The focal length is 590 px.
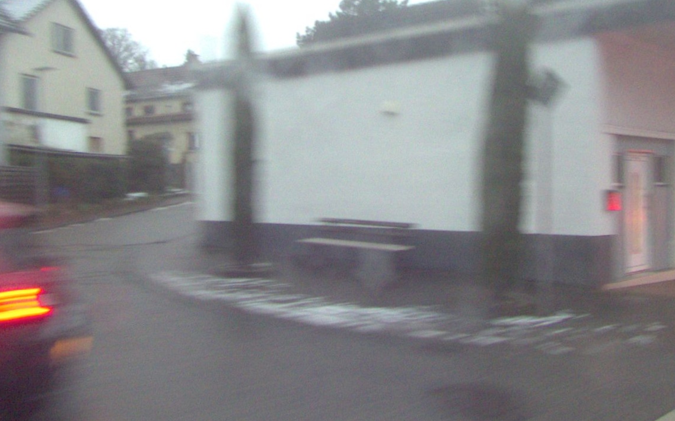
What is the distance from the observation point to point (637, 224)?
10805 mm

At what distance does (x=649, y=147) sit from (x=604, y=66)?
7.30ft

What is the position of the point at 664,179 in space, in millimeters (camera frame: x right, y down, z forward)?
(6088, -558, 11452)

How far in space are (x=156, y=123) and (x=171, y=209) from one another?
25787 millimetres

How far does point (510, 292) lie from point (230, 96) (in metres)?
5.20

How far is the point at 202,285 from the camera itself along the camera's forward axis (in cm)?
870

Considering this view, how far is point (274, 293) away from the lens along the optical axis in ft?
26.6

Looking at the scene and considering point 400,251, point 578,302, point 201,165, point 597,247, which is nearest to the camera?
point 578,302

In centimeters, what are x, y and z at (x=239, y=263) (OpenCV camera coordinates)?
(-170, 89, 1010)

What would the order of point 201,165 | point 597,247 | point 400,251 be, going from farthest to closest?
point 201,165 → point 400,251 → point 597,247

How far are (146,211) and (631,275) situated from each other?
17152mm

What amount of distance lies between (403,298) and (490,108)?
2694 mm

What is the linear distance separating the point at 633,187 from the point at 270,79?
714 cm

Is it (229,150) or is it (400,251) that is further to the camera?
(400,251)

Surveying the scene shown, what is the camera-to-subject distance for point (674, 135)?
11.4 meters

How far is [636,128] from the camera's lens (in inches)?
403

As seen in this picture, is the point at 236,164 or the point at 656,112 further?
the point at 656,112

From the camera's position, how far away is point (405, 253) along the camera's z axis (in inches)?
432

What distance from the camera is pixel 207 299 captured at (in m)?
7.71

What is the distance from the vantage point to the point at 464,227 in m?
10.5

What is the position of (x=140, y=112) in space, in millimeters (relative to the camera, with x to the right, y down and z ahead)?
(-16134, -7674, 47135)

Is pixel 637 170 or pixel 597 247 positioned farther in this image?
pixel 637 170

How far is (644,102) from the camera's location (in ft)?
35.5
